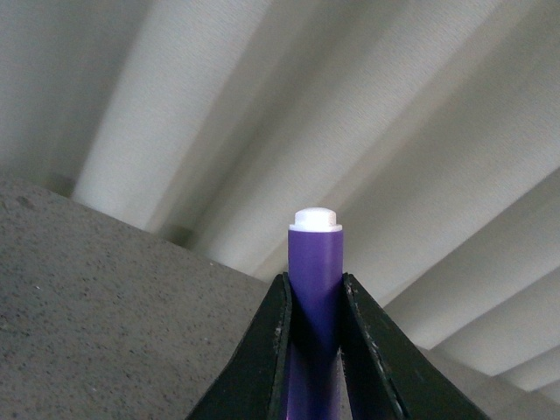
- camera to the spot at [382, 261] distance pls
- 408 millimetres, roughly.
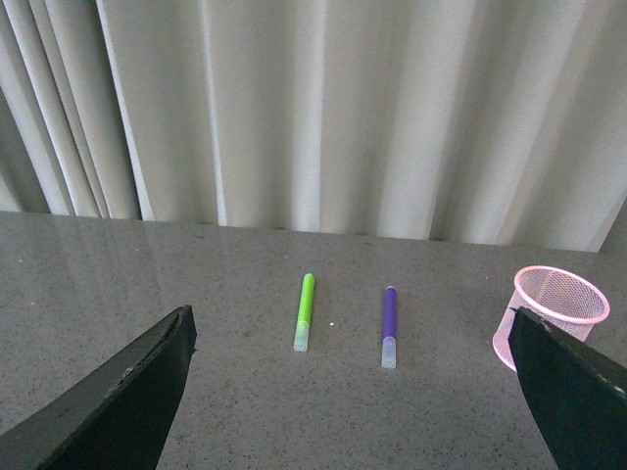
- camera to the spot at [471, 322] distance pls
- 503 millimetres, roughly.
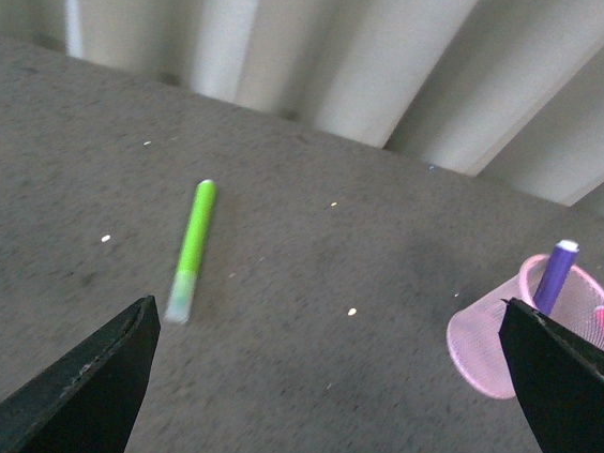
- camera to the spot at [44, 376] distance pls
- 69 millimetres, roughly.
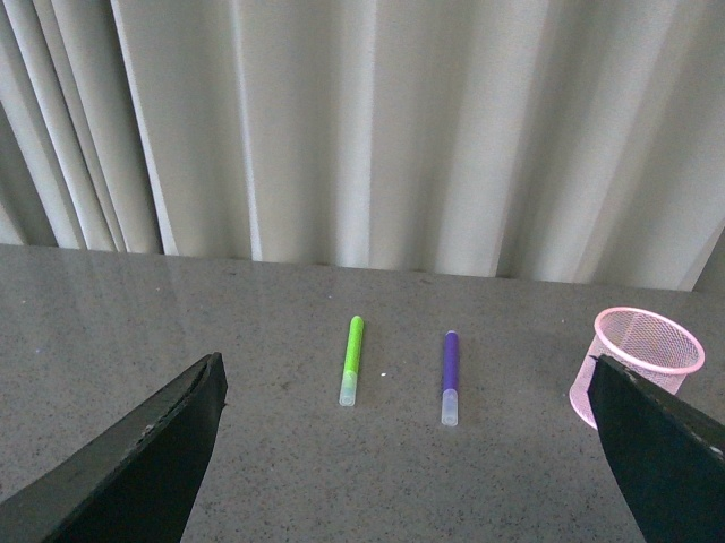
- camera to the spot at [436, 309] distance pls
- 600 millimetres, roughly.
